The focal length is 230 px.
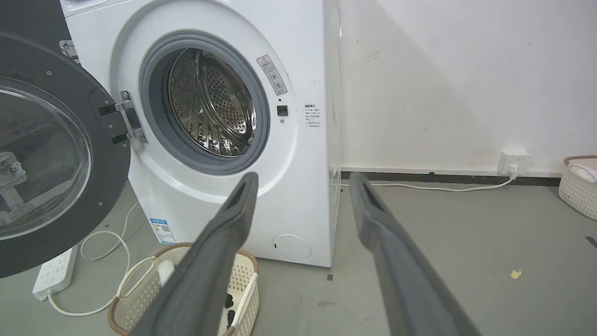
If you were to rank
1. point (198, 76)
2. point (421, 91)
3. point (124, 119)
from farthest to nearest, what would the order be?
1. point (421, 91)
2. point (198, 76)
3. point (124, 119)

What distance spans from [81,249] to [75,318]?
34.8cm

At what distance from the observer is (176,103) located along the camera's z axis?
657mm

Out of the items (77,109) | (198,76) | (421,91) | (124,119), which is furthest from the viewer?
(421,91)

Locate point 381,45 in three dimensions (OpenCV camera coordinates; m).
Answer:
(0.311, -0.444, 0.843)

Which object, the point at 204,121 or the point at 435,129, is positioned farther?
the point at 435,129

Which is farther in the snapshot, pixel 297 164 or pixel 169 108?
pixel 169 108

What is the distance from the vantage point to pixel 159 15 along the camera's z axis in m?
0.461

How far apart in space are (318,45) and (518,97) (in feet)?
2.876

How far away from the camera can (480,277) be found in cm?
61.2

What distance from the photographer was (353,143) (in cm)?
103.9

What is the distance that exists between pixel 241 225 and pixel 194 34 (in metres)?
0.509

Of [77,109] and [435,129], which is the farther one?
[435,129]

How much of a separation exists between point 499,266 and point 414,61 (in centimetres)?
72.0

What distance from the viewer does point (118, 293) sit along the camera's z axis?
1.615 feet

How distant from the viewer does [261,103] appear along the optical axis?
49.5 cm

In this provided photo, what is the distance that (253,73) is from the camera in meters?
0.473

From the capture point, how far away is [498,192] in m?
0.928

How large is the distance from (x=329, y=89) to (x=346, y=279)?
52.6cm

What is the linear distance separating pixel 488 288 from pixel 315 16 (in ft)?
2.537

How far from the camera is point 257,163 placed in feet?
1.866

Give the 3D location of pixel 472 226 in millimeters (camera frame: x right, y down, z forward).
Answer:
(610, 211, 781)

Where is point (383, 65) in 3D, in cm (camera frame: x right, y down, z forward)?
(32.7, -38.3, 87.0)
